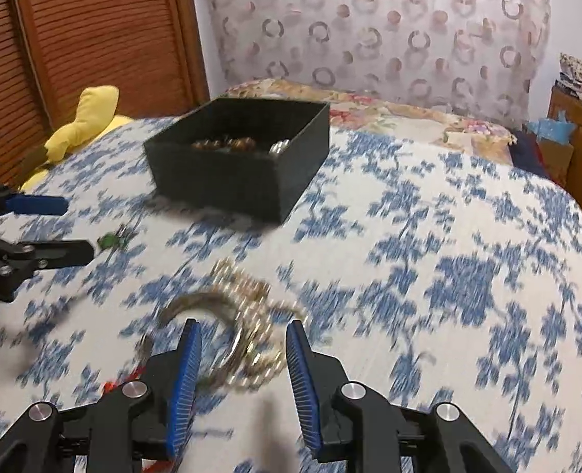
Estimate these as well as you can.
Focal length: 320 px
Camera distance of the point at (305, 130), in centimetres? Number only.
24.1
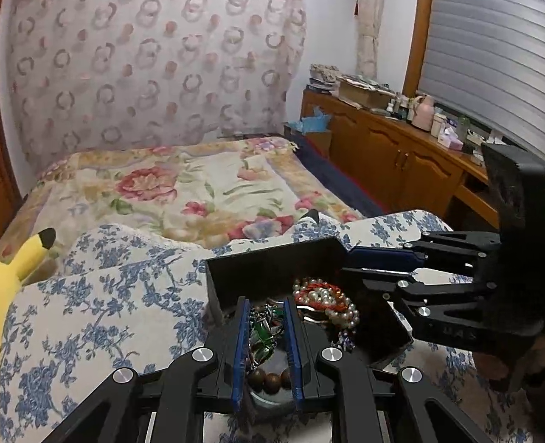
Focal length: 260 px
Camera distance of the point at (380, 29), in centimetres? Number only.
160.5
